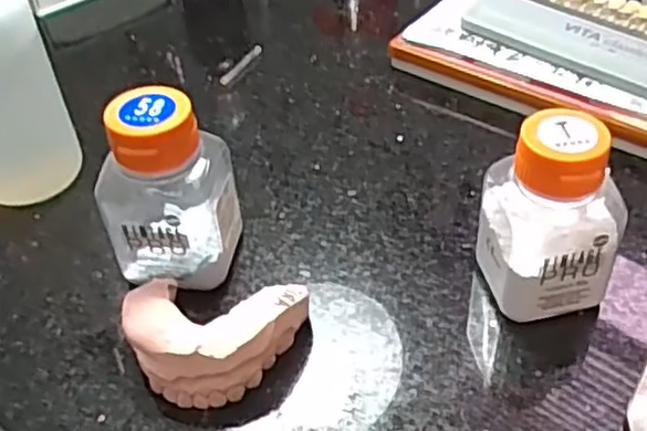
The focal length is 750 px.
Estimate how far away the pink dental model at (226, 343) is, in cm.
25.7
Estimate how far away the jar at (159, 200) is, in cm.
27.4
